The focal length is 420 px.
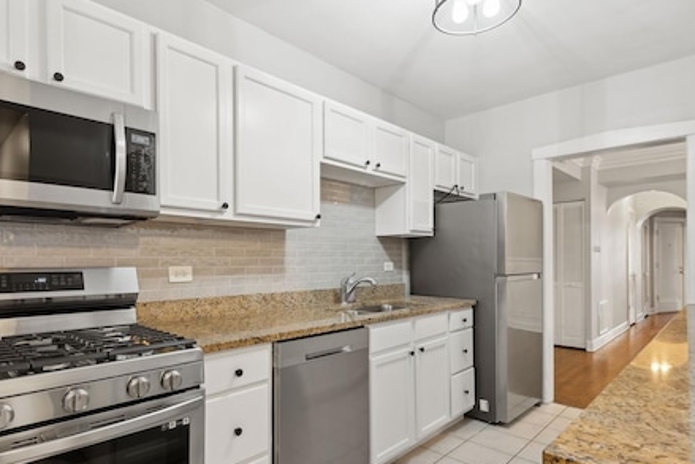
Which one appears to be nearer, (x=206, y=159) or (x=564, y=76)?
(x=206, y=159)

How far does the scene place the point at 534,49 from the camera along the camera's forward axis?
10.1ft

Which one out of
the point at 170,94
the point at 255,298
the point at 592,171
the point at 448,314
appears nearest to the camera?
the point at 170,94

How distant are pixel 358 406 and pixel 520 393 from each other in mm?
1731

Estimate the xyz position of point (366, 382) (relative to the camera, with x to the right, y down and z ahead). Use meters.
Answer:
(0.10, 0.81, 2.22)

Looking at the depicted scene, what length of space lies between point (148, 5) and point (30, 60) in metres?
0.90

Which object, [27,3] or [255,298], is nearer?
[27,3]

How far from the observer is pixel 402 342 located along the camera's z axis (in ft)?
8.29

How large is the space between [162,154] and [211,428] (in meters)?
1.15

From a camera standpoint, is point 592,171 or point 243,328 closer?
point 243,328

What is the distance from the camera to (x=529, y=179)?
3.85 meters

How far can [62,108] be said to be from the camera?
152 centimetres

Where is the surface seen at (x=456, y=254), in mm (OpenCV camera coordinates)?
(851, 186, 3405)

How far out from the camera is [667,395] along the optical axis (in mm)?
984

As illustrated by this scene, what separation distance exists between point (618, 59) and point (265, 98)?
2.60m

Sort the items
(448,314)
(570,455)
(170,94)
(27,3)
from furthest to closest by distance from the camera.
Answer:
(448,314) > (170,94) > (27,3) > (570,455)

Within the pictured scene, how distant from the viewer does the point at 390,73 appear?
11.1 feet

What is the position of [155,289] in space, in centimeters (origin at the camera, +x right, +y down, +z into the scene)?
(-96, 29, 205)

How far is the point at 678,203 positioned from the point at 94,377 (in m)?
9.25

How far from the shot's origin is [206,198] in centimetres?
196

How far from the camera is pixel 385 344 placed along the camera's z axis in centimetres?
239

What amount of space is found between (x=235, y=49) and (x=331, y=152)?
0.85 metres

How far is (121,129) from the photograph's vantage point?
1.61 m
